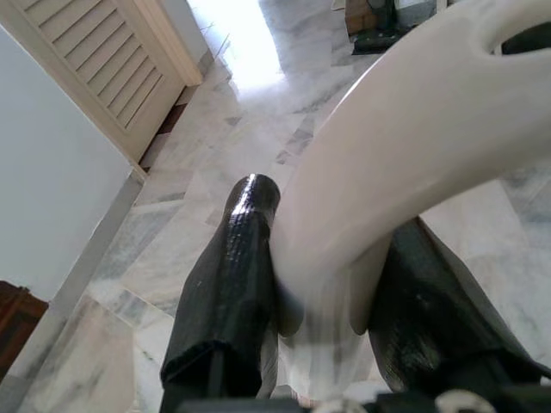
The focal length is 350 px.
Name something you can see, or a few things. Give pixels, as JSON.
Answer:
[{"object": "broom handle", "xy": [405, 164]}]

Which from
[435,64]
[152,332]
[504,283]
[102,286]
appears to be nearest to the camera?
[435,64]

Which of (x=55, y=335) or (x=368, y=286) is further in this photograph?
(x=55, y=335)

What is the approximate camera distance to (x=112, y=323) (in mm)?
1036

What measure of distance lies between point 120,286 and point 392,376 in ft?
3.974

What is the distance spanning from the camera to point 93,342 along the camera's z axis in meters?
1.018

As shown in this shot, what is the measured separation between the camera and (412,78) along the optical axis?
0.201ft

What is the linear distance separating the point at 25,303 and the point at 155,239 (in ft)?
1.320

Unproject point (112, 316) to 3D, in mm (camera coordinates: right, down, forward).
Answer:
(-499, 348, 1056)

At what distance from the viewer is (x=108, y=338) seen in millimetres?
1006

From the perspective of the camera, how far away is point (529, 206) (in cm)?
83.9

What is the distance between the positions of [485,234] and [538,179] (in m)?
0.205

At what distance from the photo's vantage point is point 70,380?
3.159ft

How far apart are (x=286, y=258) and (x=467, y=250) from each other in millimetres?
897

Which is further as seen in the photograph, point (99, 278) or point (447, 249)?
point (99, 278)

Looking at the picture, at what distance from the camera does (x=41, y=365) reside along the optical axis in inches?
40.65

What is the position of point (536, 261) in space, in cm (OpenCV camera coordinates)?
(58.1, 13.2, 77.2)

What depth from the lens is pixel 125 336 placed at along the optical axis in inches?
38.92
